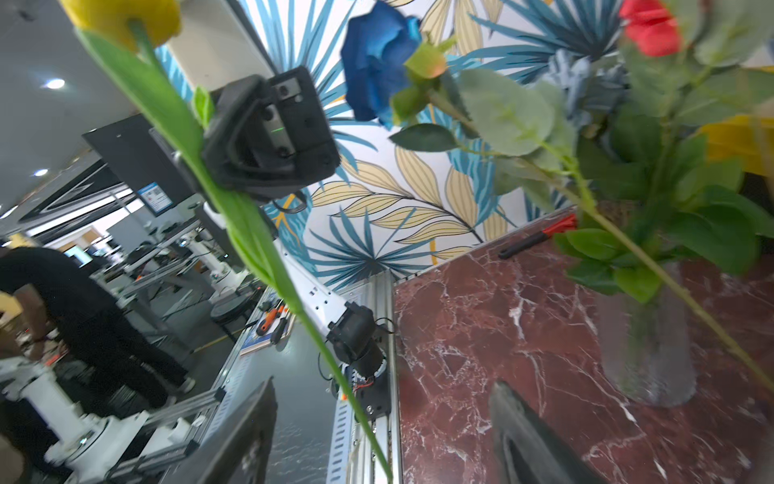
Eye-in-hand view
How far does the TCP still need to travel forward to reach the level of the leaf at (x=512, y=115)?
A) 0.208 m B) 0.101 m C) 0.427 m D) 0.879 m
B) 0.101 m
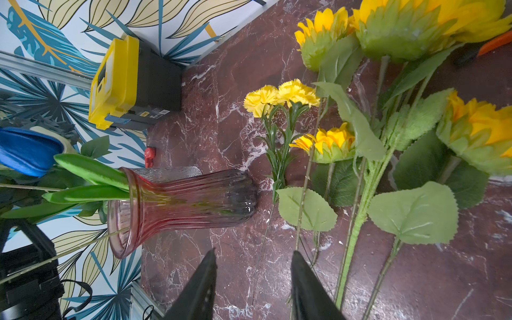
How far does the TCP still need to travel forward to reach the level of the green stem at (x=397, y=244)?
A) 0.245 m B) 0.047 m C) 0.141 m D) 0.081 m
D) 0.081 m
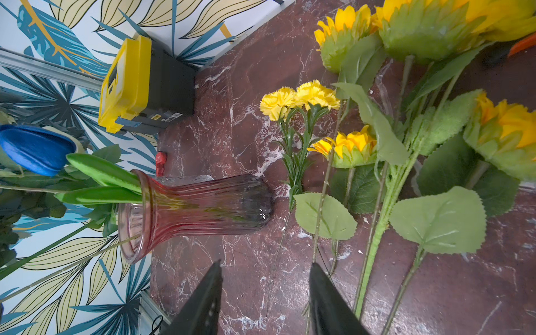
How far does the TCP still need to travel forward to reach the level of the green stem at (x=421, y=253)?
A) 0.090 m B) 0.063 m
A) 0.090 m
